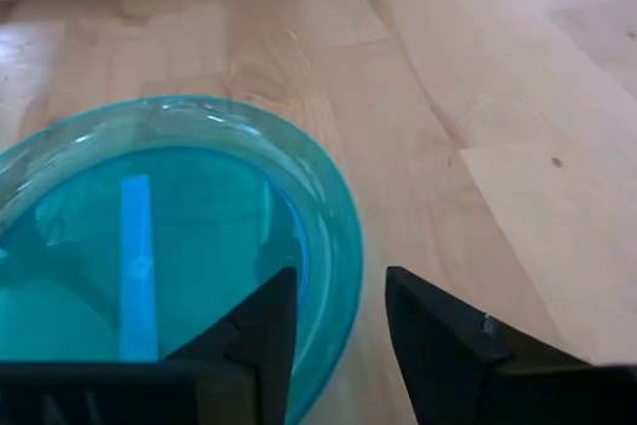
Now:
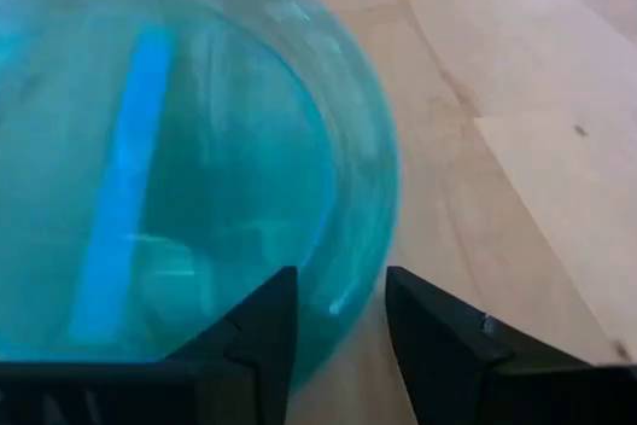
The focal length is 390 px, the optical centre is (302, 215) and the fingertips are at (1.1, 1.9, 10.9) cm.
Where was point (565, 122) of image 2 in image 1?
[544, 154]
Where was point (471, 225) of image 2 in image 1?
[454, 252]
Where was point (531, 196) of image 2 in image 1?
[510, 224]
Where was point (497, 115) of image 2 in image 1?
[482, 147]
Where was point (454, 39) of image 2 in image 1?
[443, 72]
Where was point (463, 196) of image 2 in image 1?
[448, 225]
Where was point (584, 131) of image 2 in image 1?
[561, 162]
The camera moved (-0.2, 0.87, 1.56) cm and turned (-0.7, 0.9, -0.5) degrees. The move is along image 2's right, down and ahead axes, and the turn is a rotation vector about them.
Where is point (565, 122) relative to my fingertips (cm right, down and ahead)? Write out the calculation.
Same point in image 1: (544, 154)
Lens distortion: small
Corrected for the turn = (544, 154) rotated by (0.7, -0.9, 0.5) degrees = (537, 152)
Shift in y = 152 - 122 = 30 px
Pixels from centre = 152 - 215 = -63 px
Depth = (focal length * move down - pixels from centre * move ahead) / shift = (390 * 0.87 - (-63) * 1.56) / 30 = (339.3 - (-98.28)) / 30 = 437.58 / 30 = 14.6 cm
Right of the camera = (x - centre x) * depth / focal length = (565 - 302) * 14.6 / 390 = 9.8 cm
Down from the camera = (y - centre y) * depth / focal length = (122 - 215) * 14.6 / 390 = -3.5 cm
Offset = (right, down, depth) - fingertips = (9.8, -3.5, 14.6) - (1.1, 1.9, 10.9) = (8.7, -5.4, 3.7) cm
Between the fingers? no
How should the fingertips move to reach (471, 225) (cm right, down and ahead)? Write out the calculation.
Same point in image 1: (454, 252)
Lens distortion: small
Corrected for the turn = (454, 252) rotated by (0.7, -0.9, 0.5) degrees = (447, 248)
Shift in x = 447 - 471 = -24 px
Pixels from centre = 447 - 302 = 145 px
Depth = (focal length * move right - pixels from centre * move ahead) / shift = (390 * (-0.2) - 145 * 1.56) / (-24) = (-78 - 226.2) / (-24) = -304.2 / (-24) = 12.7 cm
Right of the camera = (x - centre x) * depth / focal length = (471 - 302) * 12.7 / 390 = 5.5 cm
Down from the camera = (y - centre y) * depth / focal length = (225 - 215) * 12.7 / 390 = 0.3 cm
Offset = (right, down, depth) - fingertips = (5.5, 0.3, 12.7) - (1.1, 1.9, 10.9) = (4.4, -1.6, 1.8) cm
Between the fingers? no
